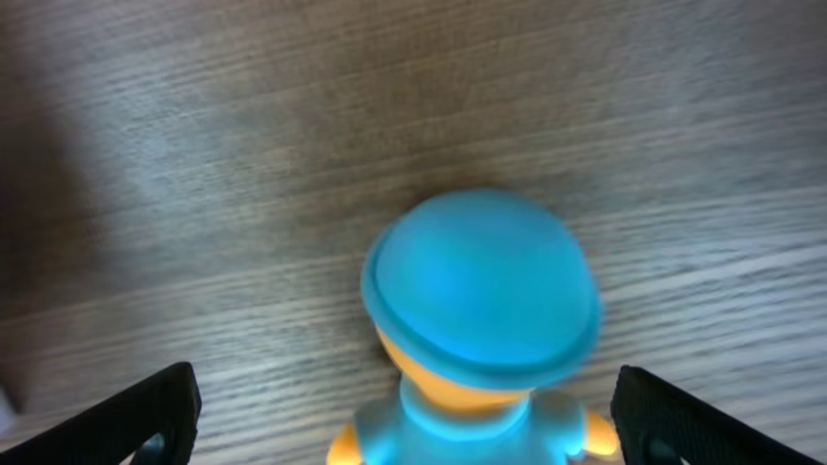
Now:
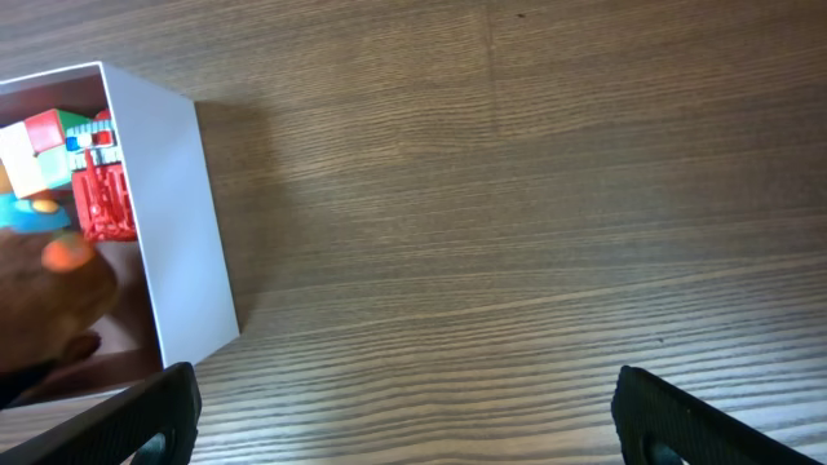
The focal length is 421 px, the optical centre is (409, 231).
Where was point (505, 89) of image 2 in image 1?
out of view
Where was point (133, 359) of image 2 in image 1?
out of view
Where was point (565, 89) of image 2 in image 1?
out of view
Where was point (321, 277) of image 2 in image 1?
[144, 269]
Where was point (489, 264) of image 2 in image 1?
[570, 198]
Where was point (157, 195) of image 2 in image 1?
out of view
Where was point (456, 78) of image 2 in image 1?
out of view
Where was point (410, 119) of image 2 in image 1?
out of view
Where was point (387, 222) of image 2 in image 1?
[283, 111]
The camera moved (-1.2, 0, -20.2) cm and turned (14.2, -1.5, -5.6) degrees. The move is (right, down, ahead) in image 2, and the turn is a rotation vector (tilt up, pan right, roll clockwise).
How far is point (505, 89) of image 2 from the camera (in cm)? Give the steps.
Same point in image 1: out of view, so can't triangulate
Depth ≈ 31.0 cm
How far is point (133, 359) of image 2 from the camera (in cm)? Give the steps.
Same point in image 1: out of view, so can't triangulate
Depth ≈ 30.8 cm
